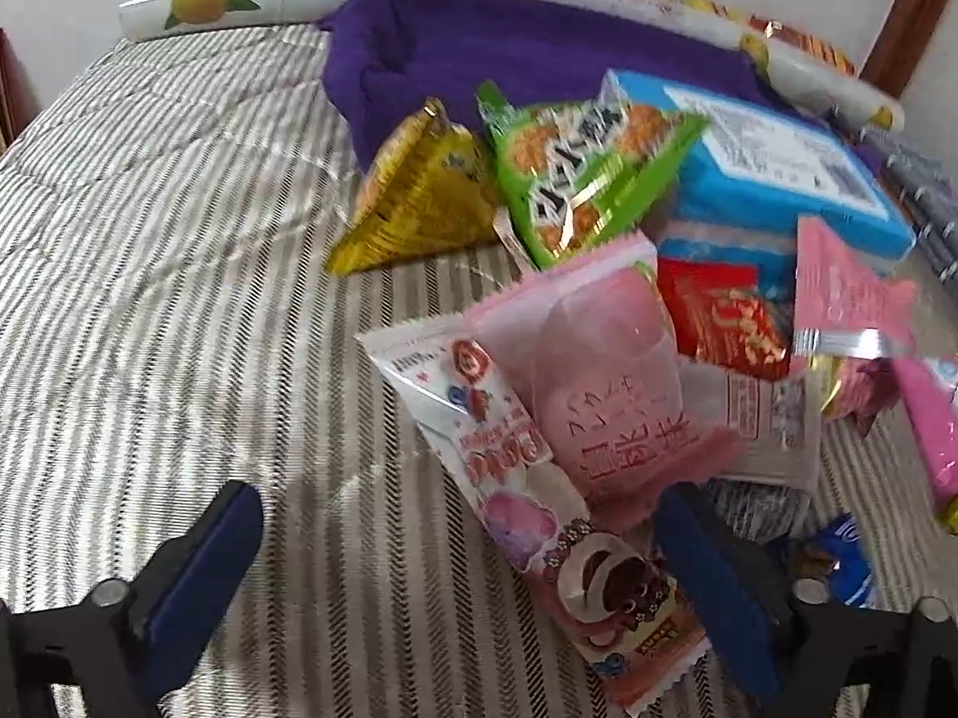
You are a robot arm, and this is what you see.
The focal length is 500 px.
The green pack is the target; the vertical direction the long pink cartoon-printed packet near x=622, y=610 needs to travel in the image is up.
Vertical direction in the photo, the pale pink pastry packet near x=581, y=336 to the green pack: up.
